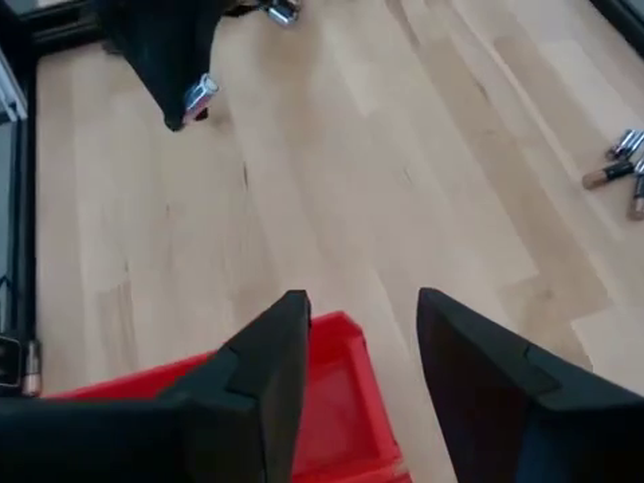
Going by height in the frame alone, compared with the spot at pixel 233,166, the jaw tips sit lower.
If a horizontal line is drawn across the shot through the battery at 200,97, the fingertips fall below it.
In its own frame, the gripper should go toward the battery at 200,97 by 8.8 centimeters to the left and 4.3 centimeters up.
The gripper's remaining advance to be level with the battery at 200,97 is 19.2 centimeters.
